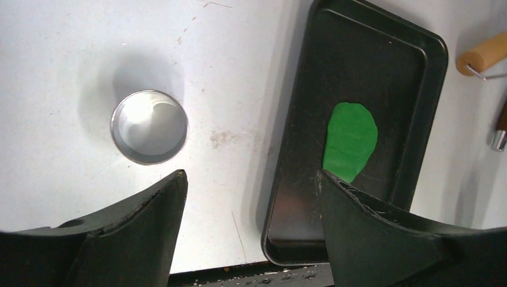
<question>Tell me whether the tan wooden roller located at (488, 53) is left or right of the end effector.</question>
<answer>Right.</answer>
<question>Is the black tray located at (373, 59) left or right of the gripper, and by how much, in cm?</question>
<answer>16.9 cm to the right.</answer>
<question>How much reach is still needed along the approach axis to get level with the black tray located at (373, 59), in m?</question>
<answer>0.236 m.</answer>
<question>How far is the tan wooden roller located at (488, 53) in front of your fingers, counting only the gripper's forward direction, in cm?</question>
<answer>26.5 cm.</answer>
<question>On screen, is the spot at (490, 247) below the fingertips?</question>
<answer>Yes.</answer>
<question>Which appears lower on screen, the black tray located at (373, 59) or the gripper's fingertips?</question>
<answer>The gripper's fingertips.</answer>
